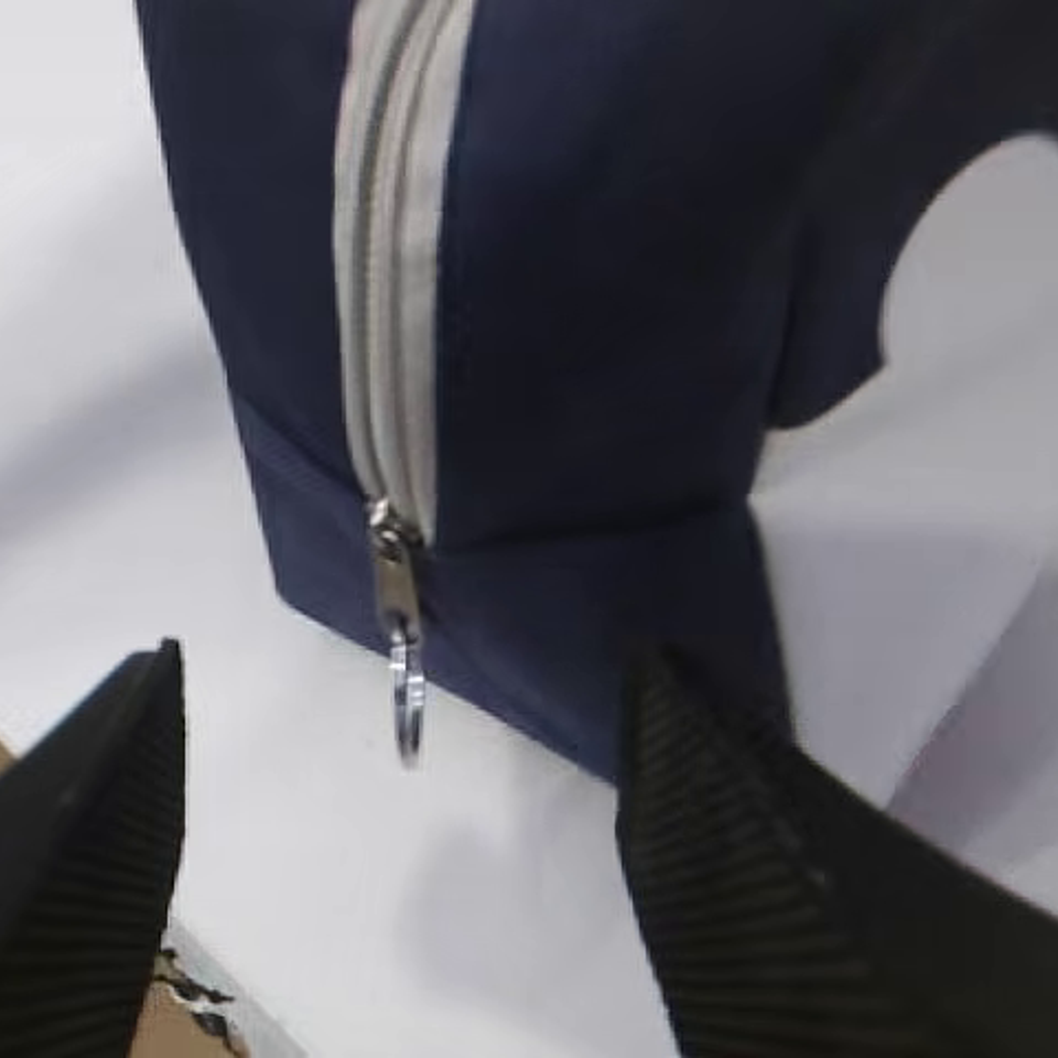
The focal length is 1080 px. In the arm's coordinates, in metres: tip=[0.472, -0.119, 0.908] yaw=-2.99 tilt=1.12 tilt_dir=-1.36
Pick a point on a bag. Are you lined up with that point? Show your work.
Bag: at (620, 285)
Going straight down, the gripper lands at: (473, 1003)
Gap right in the picture ≈ 0.031 m
Gap up in the picture ≈ 0.047 m
Picture right, in the arm's axes = (cos(yaw), sin(yaw)) = (cos(-2.99), sin(-2.99)) = (-0.989, -0.151)
Picture up, in the arm's axes = (-sin(yaw), cos(yaw)) = (0.151, -0.989)
Move = gap right × picture right + gap up × picture up = 0.031 × (-0.989, -0.151) + 0.047 × (0.151, -0.989) = (-0.024, -0.051) m
Goal = tip + move = (0.472, -0.119) + (-0.024, -0.051) = (0.448, -0.170) m
Length of the move = √((-0.024)² + (-0.051)²) = 0.056 m
Lined up (within 0.02 m)? 0.056 ≥ 0.02, so no
